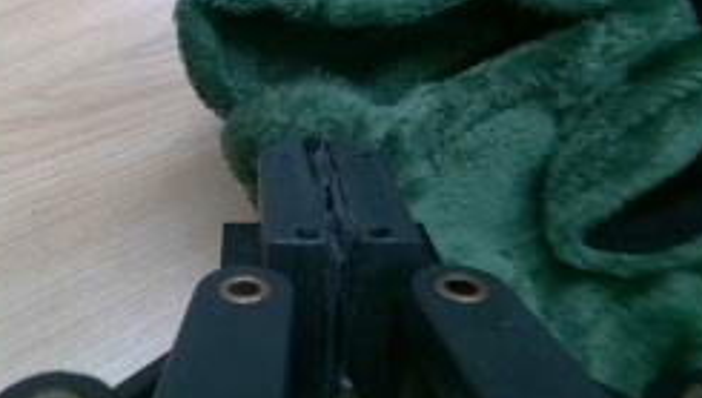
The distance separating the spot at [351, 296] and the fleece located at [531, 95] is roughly 9.4 cm.
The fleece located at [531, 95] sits 15.7 cm from the camera.
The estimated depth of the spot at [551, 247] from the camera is 15.5 cm.
